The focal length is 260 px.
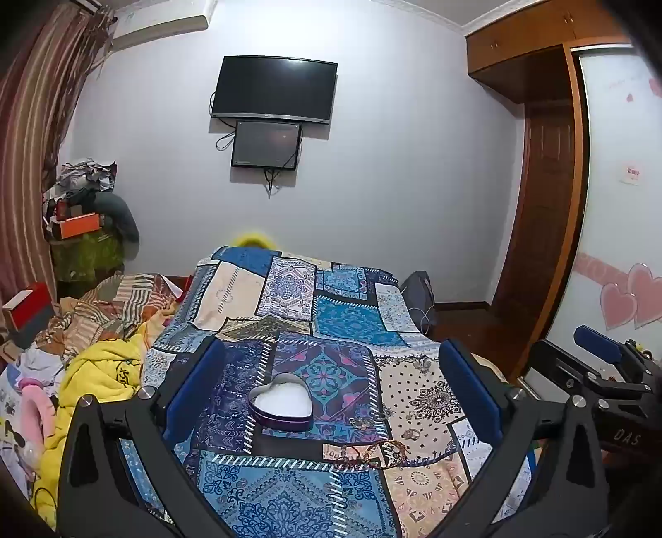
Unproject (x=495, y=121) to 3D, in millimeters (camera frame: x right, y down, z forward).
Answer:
(1383, -1233, 1569)

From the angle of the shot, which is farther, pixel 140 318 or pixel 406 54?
pixel 406 54

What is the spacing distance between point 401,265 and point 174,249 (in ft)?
5.342

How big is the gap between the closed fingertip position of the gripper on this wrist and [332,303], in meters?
0.716

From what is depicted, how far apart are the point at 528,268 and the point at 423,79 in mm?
1666

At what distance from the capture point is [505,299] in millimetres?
1851

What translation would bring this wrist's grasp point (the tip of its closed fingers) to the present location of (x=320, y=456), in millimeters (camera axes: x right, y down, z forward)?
(-15, 223, 144)

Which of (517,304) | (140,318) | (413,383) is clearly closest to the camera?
(413,383)

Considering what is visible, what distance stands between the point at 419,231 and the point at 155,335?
171.5cm

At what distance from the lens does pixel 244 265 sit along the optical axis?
0.850 m

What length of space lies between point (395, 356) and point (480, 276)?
6.374 ft

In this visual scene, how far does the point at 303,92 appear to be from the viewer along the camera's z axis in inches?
49.53

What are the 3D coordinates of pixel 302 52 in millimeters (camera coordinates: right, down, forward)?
(-196, -1391, 1212)

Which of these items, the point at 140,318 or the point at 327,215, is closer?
the point at 140,318

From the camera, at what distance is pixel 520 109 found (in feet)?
5.001

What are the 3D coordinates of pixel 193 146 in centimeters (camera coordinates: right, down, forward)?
(-88.2, -75.8, 130.5)

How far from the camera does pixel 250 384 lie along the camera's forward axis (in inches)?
15.12

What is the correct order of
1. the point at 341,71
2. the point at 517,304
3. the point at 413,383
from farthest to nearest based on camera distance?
the point at 517,304, the point at 341,71, the point at 413,383

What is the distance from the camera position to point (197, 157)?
4.387 feet

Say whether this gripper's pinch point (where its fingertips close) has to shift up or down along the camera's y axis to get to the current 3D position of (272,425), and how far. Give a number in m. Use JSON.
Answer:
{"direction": "down", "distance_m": 0.193}

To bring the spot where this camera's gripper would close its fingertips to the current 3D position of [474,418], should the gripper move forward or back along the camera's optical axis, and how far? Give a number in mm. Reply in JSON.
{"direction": "back", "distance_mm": 58}

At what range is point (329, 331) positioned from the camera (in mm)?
643

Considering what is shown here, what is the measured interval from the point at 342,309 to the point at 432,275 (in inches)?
52.80

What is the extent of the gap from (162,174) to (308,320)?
1.419 metres

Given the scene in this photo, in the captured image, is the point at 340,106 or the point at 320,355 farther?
the point at 340,106

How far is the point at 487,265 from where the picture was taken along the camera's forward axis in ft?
6.574

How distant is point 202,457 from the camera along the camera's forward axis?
0.237 meters
